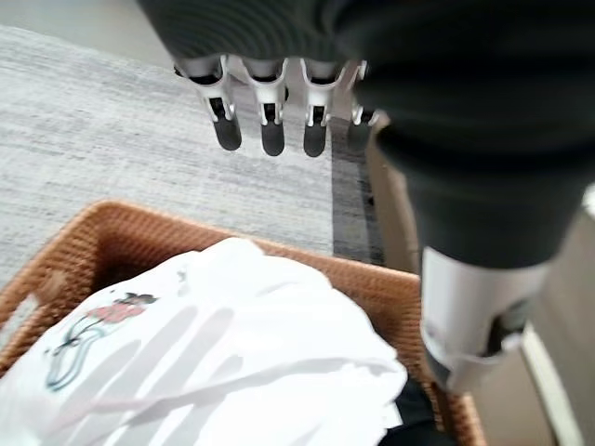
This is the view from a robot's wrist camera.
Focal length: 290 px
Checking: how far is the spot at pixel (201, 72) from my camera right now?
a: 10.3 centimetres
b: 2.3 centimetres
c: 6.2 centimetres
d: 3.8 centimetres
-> a
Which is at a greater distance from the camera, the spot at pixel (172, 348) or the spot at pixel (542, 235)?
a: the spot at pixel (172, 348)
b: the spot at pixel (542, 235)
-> a
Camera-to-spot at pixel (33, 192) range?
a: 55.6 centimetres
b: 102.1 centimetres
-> a
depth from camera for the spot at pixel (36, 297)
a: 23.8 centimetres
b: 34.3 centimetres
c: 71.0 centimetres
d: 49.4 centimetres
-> a
